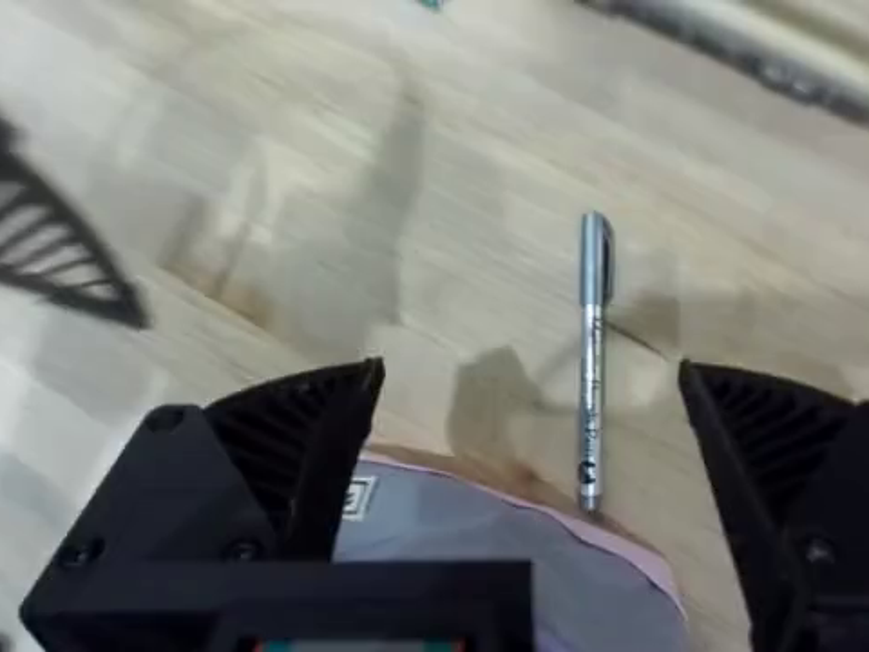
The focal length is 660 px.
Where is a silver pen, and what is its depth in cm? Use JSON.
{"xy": [592, 354], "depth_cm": 31.8}
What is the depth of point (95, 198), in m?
0.381
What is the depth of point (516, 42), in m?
0.344
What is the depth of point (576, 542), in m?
0.285
